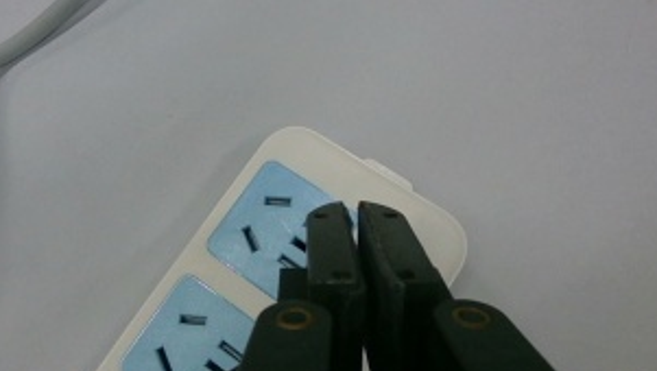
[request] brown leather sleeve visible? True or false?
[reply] False.
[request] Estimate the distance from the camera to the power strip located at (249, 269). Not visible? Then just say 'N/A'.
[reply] 13.6cm.
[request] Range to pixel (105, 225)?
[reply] 17.5cm.
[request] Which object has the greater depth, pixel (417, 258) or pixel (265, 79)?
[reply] Pixel (265, 79).
